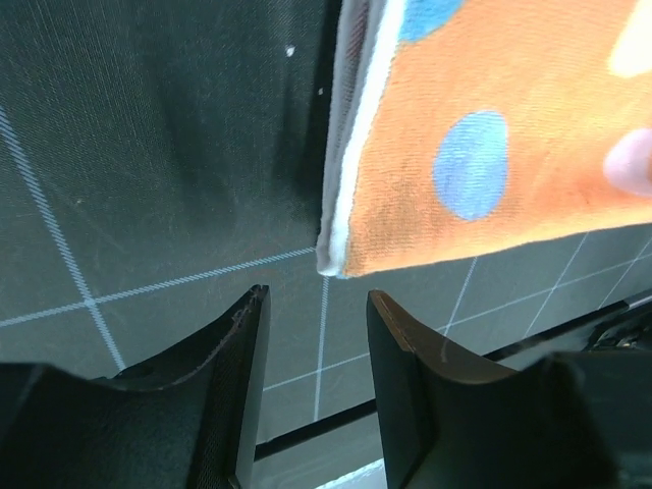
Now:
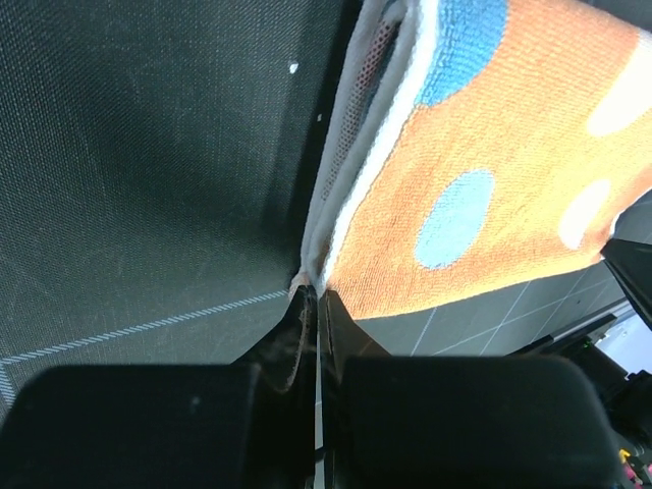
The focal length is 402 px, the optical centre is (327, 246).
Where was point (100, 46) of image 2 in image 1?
[135, 54]
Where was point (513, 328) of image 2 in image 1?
[573, 291]
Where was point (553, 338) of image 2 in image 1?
[629, 305]
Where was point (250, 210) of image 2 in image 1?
[270, 176]
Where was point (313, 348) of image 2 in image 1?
on the gripper
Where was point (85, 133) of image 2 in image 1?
[132, 122]
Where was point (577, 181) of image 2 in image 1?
[610, 130]
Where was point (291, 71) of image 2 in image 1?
[289, 54]
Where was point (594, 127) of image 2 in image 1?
[618, 72]
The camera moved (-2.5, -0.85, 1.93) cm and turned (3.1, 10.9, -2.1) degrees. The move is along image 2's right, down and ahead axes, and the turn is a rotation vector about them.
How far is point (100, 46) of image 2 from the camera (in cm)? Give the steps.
Same point in image 1: (135, 54)
Lens distortion: small
With the camera's turn undone = (135, 54) rotated by (-3.1, -10.9, 2.1) degrees = (45, 51)
Disparity in x = 45 − 100 = -55 px
Pixels from centre = 45 − 327 = -282 px
Depth = (focal length × move right − pixels from centre × move ahead) / disparity = (402 × (-2.5) − (-282) × 1.93) / (-55) = (-1005 − (-544.26)) / (-55) = -460.74 / (-55) = 8.4 cm
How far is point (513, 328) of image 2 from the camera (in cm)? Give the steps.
Same point in image 1: (573, 291)
Lens distortion: small
With the camera's turn undone = (573, 291) rotated by (-3.1, -10.9, 2.1) degrees = (477, 315)
Disparity in x = 477 − 513 = -36 px
Pixels from centre = 477 − 327 = 150 px
Depth = (focal length × move right − pixels from centre × move ahead) / disparity = (402 × (-2.5) − 150 × 1.93) / (-36) = (-1005 − 289.5) / (-36) = -1294.5 / (-36) = 36.0 cm
